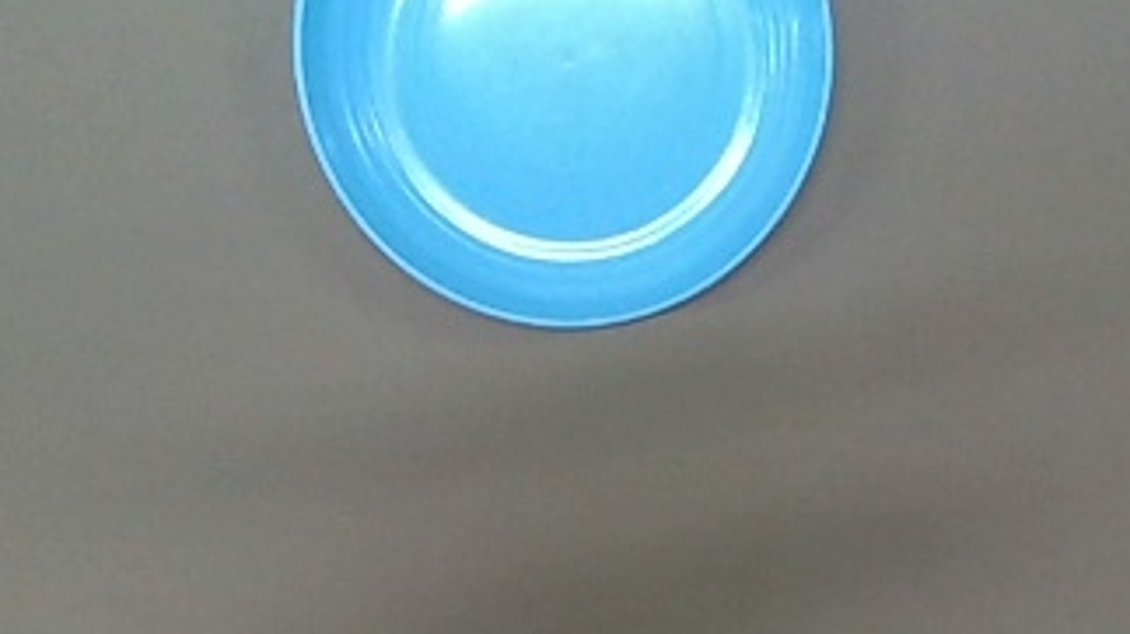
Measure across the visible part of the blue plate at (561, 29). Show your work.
Physical size ~ 19.7 cm
Edge pixels: (295, 49), (830, 49)
Size in pixels = 830 - 295 = 535 px
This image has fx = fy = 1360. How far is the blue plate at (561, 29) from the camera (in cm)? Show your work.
Distance = focal length * physical size / size in pixels = 1360 * 19.7 / 535 = 50.1 cm
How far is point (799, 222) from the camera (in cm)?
54.1
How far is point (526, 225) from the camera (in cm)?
53.2
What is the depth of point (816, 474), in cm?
57.1
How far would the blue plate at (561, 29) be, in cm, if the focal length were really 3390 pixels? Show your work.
Distance = focal length * physical size / size in pixels = 3390 * 19.7 / 535 = 124.8 cm
